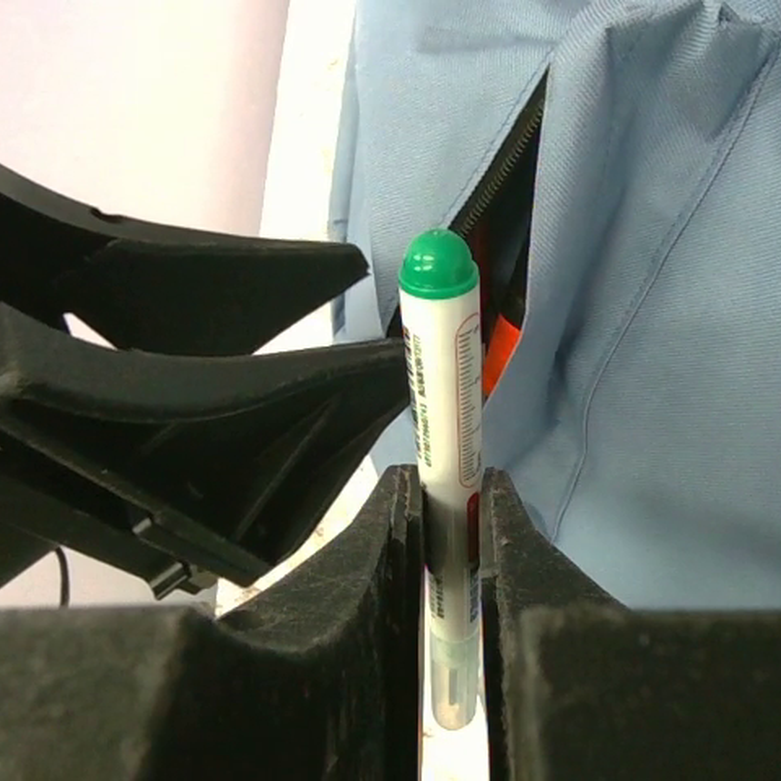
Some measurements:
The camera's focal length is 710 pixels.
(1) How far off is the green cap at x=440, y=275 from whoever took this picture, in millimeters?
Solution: 98 millimeters
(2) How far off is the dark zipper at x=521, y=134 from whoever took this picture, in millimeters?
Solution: 201 millimeters
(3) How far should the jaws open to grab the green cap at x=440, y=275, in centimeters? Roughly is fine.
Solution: 1 centimeter
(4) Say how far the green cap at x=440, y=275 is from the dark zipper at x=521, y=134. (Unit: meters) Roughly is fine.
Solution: 0.12 meters
